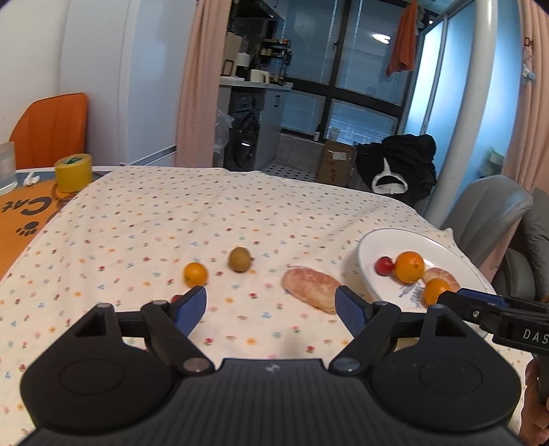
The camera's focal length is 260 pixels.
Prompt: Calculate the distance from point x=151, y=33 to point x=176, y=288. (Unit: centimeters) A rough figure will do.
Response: 96 cm

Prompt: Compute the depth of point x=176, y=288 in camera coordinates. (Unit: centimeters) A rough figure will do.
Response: 24 cm

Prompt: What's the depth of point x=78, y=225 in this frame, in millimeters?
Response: 263 mm

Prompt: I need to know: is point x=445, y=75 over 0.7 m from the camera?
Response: yes

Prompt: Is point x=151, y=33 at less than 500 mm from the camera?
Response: no

